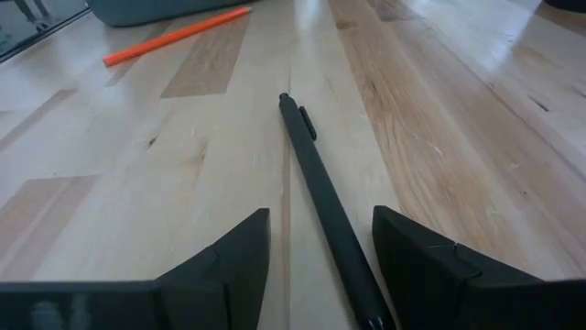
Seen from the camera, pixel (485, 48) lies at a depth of 9 in.
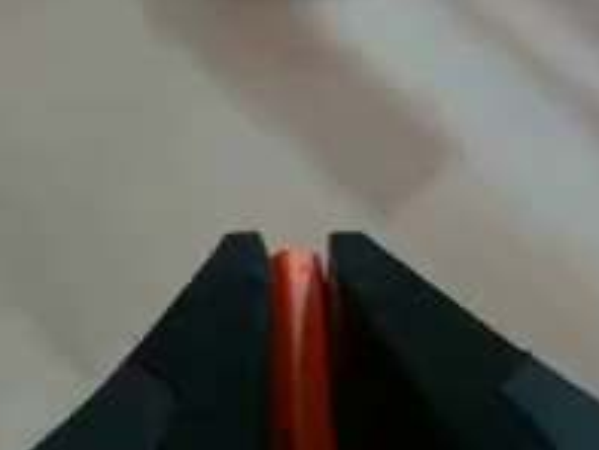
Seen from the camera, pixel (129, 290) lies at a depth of 11 in.
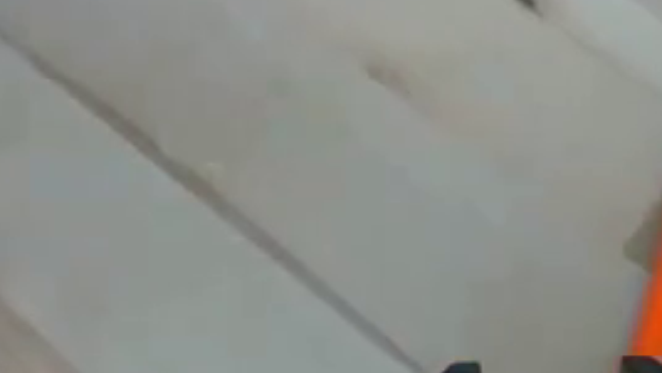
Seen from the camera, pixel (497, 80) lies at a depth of 7 in.
